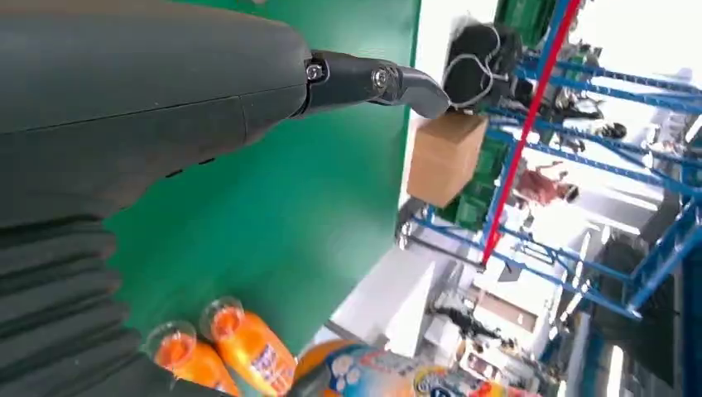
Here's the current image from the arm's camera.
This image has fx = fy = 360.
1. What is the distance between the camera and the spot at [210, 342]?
Approximately 18.4 inches
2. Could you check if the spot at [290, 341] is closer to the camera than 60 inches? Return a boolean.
True
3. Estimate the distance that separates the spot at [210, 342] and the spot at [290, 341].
Approximately 9.5 inches
